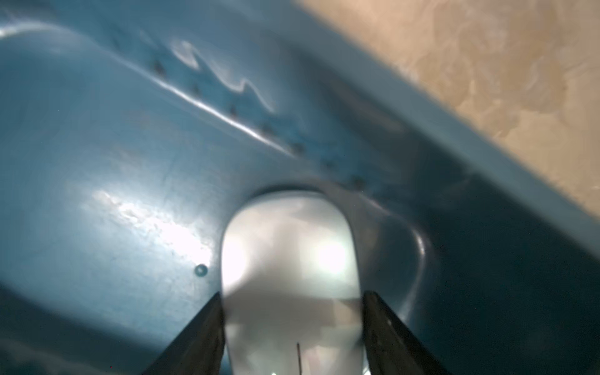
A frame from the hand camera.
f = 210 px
How far does the point at (134, 298) lie from the point of view of this shot? Answer in a sentence. The distance from the camera to the point at (134, 298) is 3.9 inches.
Where in the image do you see the storage box, and how far from the camera (in inches)? (97, 137), 3.4 inches
Along the viewing direction, how far away is the point at (506, 59)? Answer in a sentence. The point at (506, 59) is at a depth of 4.0 inches.
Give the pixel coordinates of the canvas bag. I don't see any canvas bag in this image.
